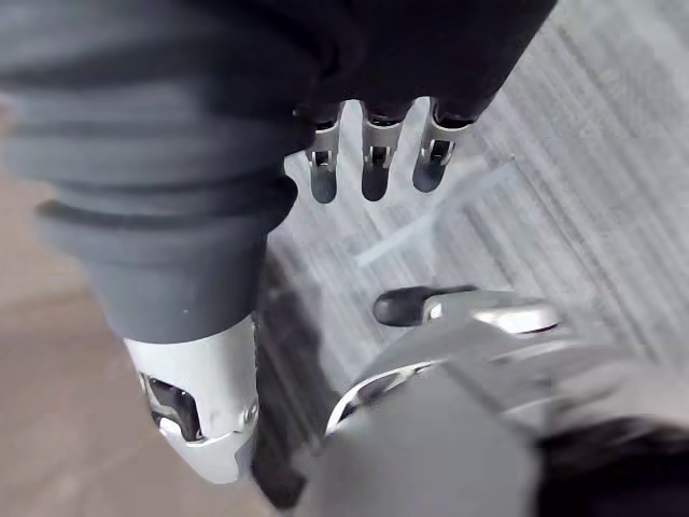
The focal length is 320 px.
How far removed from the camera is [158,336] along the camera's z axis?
0.070 meters

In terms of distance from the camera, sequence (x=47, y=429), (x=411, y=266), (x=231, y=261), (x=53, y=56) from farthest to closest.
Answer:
(x=411, y=266) > (x=47, y=429) > (x=231, y=261) > (x=53, y=56)

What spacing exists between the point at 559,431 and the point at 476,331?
0.104 metres

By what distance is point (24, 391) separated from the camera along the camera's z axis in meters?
0.293

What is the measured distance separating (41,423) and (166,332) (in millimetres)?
348

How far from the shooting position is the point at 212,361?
8.0 centimetres

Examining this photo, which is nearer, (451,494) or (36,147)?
(36,147)

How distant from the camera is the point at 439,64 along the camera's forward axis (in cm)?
6.6

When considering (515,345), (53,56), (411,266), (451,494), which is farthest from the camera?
(411,266)

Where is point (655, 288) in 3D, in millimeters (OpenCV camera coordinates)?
(485, 28, 489)

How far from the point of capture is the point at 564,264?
0.518 meters

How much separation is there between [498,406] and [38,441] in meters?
0.378

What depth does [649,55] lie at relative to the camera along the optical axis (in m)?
0.481

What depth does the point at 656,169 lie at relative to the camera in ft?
1.589

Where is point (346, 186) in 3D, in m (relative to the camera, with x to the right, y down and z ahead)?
(0.017, -0.156, 0.609)

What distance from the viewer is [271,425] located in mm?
656

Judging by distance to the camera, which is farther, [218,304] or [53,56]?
[218,304]

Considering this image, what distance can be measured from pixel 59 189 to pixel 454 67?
0.077 m

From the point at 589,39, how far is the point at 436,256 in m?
0.412

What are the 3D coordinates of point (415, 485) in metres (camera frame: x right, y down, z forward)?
(0.031, 0.085, 0.128)

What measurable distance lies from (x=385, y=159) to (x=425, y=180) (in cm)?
2.7

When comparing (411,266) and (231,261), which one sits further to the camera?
(411,266)

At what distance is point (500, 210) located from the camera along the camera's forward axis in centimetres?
54.0
